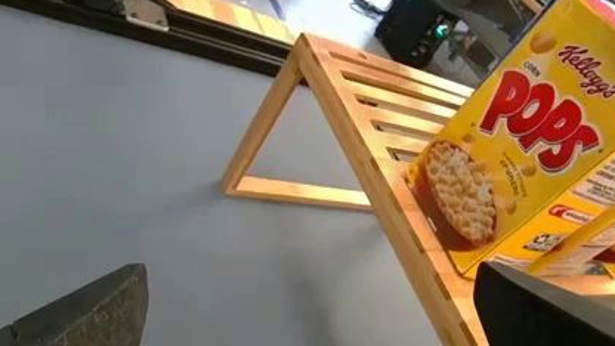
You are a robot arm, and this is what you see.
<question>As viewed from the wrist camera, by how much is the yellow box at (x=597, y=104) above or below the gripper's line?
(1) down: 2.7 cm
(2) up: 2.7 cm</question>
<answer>2</answer>
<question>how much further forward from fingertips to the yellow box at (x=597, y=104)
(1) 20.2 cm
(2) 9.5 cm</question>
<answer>2</answer>
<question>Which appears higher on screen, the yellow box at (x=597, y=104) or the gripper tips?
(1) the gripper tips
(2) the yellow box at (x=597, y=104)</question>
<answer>2</answer>
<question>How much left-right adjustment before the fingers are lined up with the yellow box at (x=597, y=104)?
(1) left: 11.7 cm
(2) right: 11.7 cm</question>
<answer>2</answer>
